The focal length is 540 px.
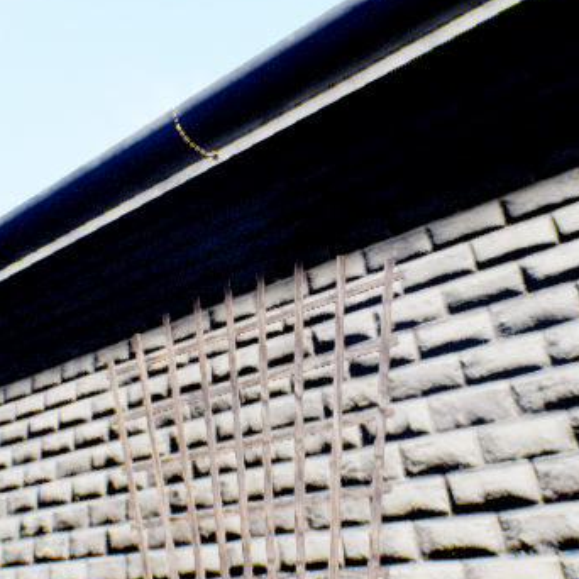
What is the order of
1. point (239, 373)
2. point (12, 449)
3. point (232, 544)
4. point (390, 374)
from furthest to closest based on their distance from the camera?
point (12, 449) > point (239, 373) > point (232, 544) > point (390, 374)

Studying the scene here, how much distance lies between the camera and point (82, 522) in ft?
8.15

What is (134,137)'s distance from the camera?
2.31 metres

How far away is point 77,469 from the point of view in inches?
102

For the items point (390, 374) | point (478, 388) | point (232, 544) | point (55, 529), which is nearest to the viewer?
point (478, 388)

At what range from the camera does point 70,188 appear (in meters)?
2.51

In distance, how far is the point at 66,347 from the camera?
291 centimetres

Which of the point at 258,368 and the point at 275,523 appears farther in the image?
the point at 258,368

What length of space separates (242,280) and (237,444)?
26.6 inches

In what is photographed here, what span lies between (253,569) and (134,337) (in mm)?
1162

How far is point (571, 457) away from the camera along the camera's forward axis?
149 centimetres

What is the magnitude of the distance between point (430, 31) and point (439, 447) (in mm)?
1388

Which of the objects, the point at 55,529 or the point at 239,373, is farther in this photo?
the point at 55,529

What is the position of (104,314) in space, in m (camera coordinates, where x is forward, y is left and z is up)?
(2.81, 0.95, -0.12)

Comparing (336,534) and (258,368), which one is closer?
(336,534)

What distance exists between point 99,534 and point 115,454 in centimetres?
33

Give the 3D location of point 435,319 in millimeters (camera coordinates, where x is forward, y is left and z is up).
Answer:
(1803, -488, -97)

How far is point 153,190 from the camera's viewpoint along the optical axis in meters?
2.60

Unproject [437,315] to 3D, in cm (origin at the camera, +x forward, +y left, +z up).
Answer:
(180, -49, -9)

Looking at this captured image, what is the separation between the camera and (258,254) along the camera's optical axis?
2322 mm

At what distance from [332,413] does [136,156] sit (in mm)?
1351

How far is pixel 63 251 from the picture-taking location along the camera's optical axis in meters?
2.95

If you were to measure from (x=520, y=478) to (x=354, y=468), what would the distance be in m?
0.52
